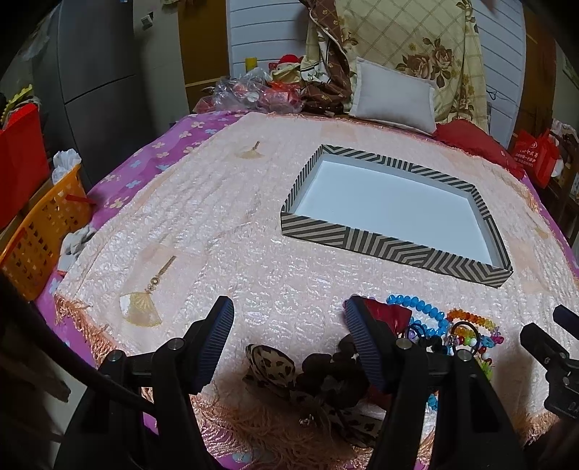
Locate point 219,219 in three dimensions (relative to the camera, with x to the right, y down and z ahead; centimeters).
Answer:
(-10.1, -3.3, 30.4)

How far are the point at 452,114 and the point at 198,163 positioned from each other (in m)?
1.159

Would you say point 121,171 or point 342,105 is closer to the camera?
point 121,171

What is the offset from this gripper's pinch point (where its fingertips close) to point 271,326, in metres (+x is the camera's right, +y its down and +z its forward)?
(-0.017, 0.044, 0.068)

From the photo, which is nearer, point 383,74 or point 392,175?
point 392,175

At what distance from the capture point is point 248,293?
222mm

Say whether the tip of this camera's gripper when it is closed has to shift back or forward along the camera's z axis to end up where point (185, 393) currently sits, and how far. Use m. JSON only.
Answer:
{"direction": "back", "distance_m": 0.076}

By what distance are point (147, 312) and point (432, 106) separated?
1239mm

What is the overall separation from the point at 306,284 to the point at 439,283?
16.3 cm

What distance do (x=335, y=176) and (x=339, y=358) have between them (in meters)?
0.303

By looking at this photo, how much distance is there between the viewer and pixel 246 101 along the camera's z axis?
836mm

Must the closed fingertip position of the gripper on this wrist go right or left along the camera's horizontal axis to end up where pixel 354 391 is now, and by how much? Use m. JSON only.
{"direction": "right", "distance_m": 0.049}

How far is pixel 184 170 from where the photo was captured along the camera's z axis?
1.349ft

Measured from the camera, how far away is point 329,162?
1.348 ft

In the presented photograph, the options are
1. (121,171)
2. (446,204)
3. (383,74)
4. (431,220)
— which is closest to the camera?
(431,220)

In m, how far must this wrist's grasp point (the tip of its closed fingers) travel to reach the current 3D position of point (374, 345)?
0.064

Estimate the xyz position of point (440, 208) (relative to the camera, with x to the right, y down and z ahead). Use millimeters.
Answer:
(260, -59, 317)

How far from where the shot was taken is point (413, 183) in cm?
36.4

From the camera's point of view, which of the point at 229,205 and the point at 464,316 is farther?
the point at 229,205

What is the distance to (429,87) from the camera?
2.412 ft

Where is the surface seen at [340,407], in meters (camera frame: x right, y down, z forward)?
(0.037, 0.121, 0.127)

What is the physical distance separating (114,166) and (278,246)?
1.265m

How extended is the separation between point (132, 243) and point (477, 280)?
48.4 centimetres

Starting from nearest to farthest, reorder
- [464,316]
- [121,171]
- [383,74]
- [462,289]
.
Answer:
[464,316] < [462,289] < [121,171] < [383,74]

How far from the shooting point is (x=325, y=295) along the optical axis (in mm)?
220

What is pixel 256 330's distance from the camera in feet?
0.638

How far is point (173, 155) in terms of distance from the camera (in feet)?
1.608
